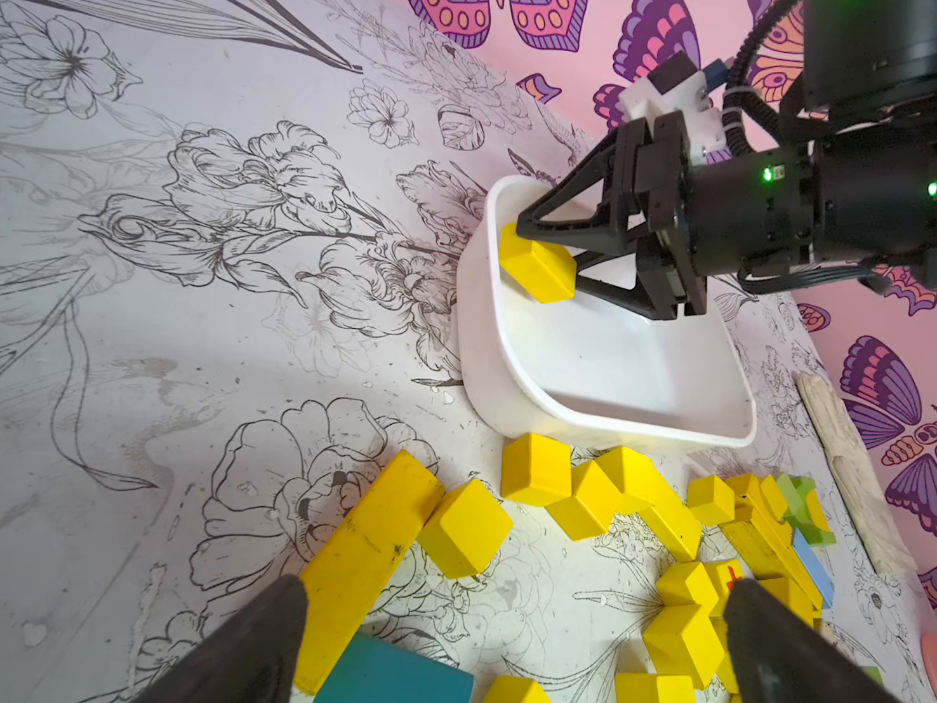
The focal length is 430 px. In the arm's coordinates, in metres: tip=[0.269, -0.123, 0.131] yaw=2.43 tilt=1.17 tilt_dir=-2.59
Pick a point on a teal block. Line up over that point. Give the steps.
Teal block: pixel (392, 692)
Going straight down, the gripper lands at: (360, 633)
Offset right in the picture ~ 0.014 m
Offset up in the picture ~ -0.017 m
Picture right, in the arm's axes = (cos(yaw), sin(yaw)) = (cos(2.43), sin(2.43)) = (-0.757, 0.653)
Picture up, in the arm's axes = (-sin(yaw), cos(yaw)) = (-0.653, -0.757)
Move = offset right * picture right + offset up * picture up = 0.014 * (-0.757, 0.653) + (-0.017) * (-0.653, -0.757) = (0.001, 0.022) m
New position = tip + move = (0.269, -0.123) + (0.001, 0.022) = (0.270, -0.101) m
Distance to move = sqrt(0.001**2 + 0.022**2) = 0.022 m
Lined up to begin with (within 0.02 m)? 0.022 >= 0.02, so no
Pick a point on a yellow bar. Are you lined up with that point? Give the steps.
Yellow bar: pixel (365, 554)
Going straight down, the gripper lands at: (360, 633)
Offset right in the picture ~ -0.004 m
Offset up in the picture ~ 0.027 m
Picture right, in the arm's axes = (cos(yaw), sin(yaw)) = (cos(2.43), sin(2.43)) = (-0.757, 0.653)
Picture up, in the arm's axes = (-sin(yaw), cos(yaw)) = (-0.653, -0.757)
Move = offset right * picture right + offset up * picture up = -0.004 * (-0.757, 0.653) + 0.027 * (-0.653, -0.757) = (-0.015, -0.023) m
New position = tip + move = (0.269, -0.123) + (-0.015, -0.023) = (0.254, -0.146) m
Distance to move = sqrt((-0.015)**2 + (-0.023)**2) = 0.027 m
Lined up (within 0.02 m)? 0.027 >= 0.02, so no
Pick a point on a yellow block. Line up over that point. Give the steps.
Yellow block: pixel (536, 267)
Going straight down, the gripper lands at: (360, 633)
Offset right in the picture ~ 0.071 m
Offset up in the picture ~ 0.206 m
Picture right, in the arm's axes = (cos(yaw), sin(yaw)) = (cos(2.43), sin(2.43)) = (-0.757, 0.653)
Picture up, in the arm's axes = (-sin(yaw), cos(yaw)) = (-0.653, -0.757)
Move = offset right * picture right + offset up * picture up = 0.071 * (-0.757, 0.653) + 0.206 * (-0.653, -0.757) = (-0.188, -0.110) m
New position = tip + move = (0.269, -0.123) + (-0.188, -0.110) = (0.081, -0.233) m
Distance to move = sqrt((-0.188)**2 + (-0.110)**2) = 0.218 m
Lined up to begin with (within 0.02 m)? 0.218 >= 0.02, so no
